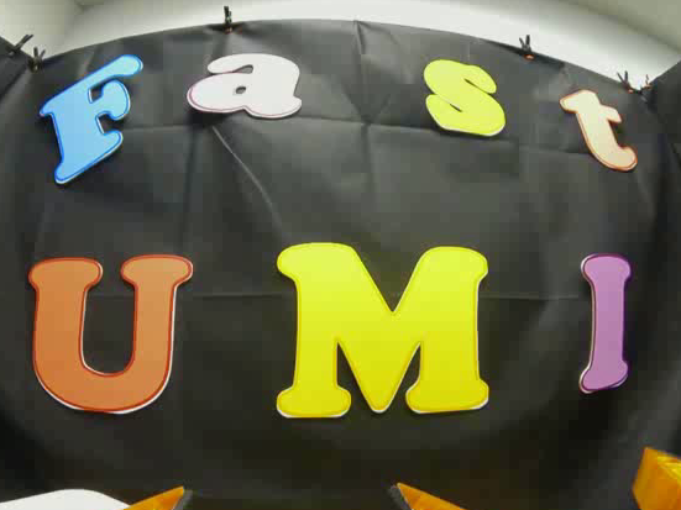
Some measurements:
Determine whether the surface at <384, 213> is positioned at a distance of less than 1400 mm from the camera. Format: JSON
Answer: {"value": true}
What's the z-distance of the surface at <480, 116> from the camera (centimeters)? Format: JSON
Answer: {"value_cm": 75.1}
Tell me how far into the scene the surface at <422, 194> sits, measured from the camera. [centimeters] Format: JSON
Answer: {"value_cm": 67.3}
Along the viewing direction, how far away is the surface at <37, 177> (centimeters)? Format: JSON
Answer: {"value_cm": 60.9}
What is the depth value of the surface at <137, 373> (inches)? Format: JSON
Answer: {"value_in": 20.4}
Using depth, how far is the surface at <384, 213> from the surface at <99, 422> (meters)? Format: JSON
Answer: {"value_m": 0.607}
